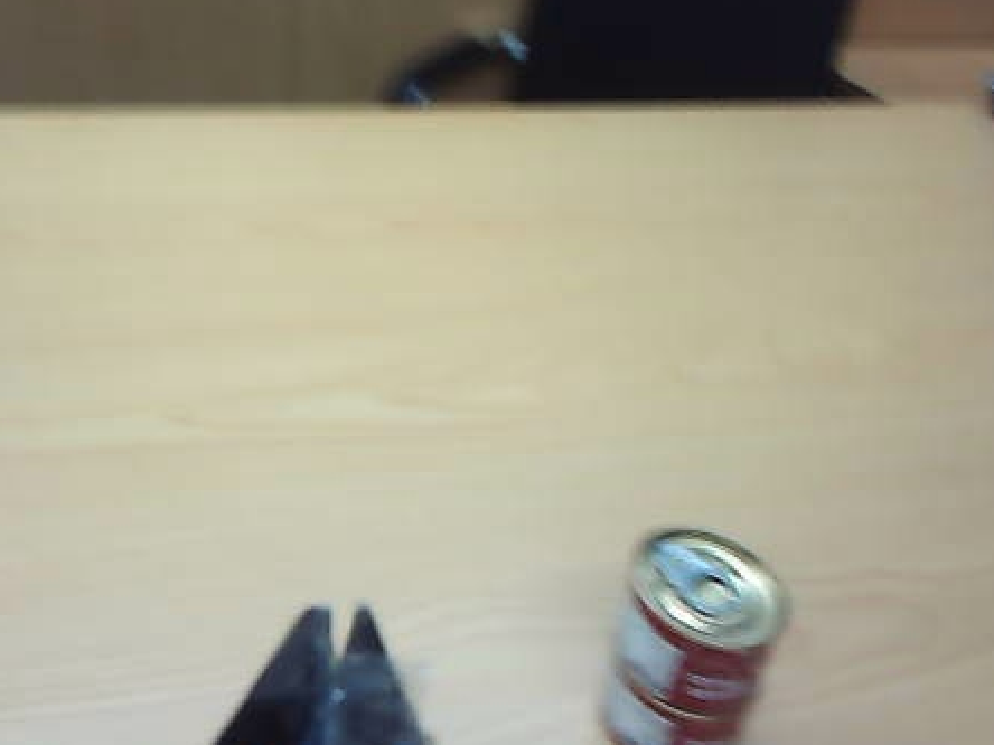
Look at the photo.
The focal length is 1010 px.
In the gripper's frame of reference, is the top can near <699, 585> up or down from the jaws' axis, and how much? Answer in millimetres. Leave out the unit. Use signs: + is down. 207
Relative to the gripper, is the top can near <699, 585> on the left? No
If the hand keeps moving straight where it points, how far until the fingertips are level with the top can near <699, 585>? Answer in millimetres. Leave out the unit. 198
